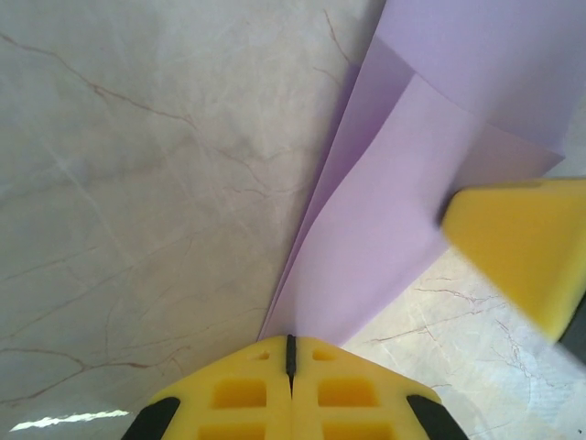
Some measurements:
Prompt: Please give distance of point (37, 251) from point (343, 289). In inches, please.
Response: 2.7 inches

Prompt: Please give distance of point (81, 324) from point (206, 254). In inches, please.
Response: 1.0 inches

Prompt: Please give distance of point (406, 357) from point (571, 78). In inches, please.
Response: 4.3 inches

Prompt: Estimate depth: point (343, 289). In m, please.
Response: 0.097 meters

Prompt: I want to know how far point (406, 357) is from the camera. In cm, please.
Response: 12.6 centimeters

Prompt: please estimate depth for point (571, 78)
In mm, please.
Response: 117 millimeters

